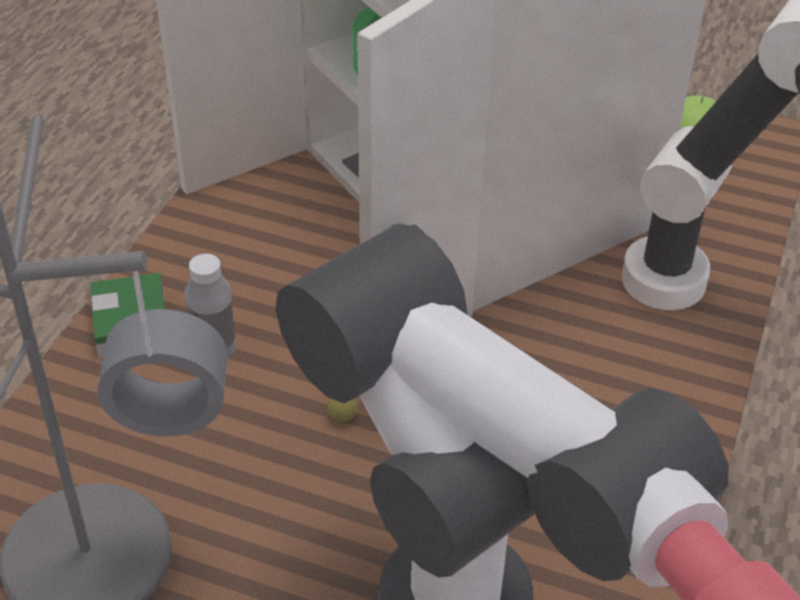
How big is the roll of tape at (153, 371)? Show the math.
True size ≈ 9.5 cm
Opposite edges: (101, 366), (224, 379)
Size in pixels = √((224 − 101)² + (379 − 366)²) = 124 px
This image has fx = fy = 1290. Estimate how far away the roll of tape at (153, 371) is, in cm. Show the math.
Depth = focal length × true size ÷ size in pixels = 1290 × 9.5 ÷ 124 = 98.8 cm
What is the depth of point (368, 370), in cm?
94.7
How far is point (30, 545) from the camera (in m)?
1.16
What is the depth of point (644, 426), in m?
0.93
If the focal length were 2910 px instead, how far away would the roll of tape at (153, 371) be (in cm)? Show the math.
Depth = focal length × true size ÷ size in pixels = 2910 × 9.5 ÷ 124 = 222.9 cm
